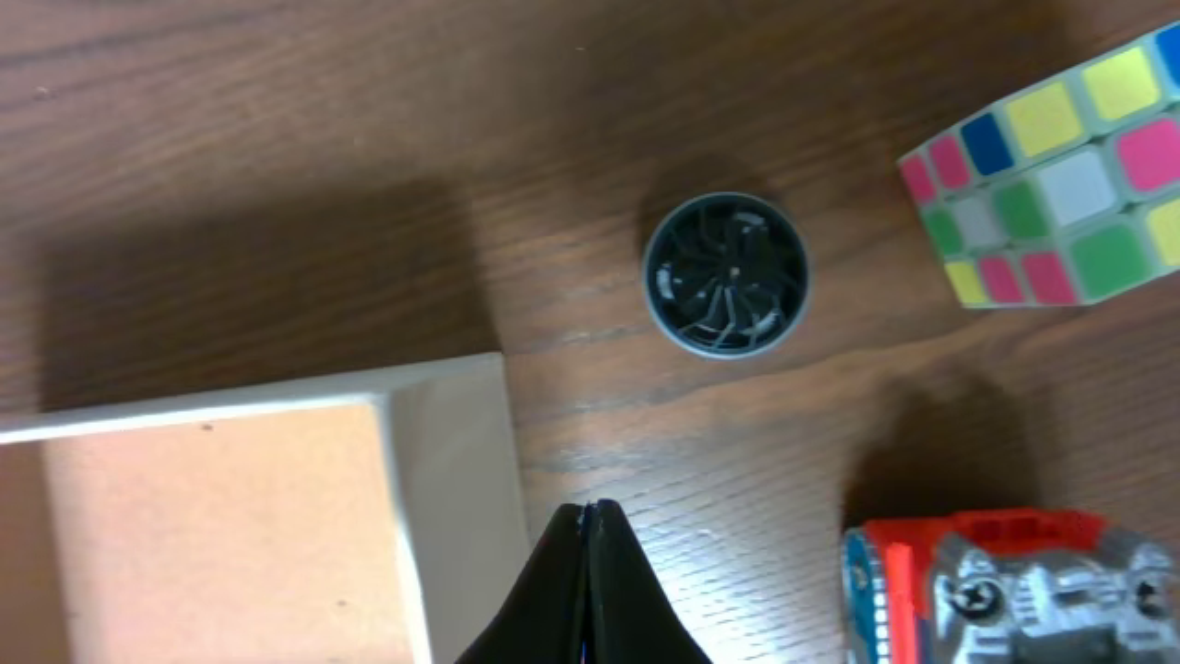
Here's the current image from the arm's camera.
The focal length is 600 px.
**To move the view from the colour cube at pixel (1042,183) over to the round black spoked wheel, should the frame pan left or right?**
left

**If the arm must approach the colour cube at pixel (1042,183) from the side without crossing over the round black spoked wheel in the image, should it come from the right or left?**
right

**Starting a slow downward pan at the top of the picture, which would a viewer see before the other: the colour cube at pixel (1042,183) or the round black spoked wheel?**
the colour cube

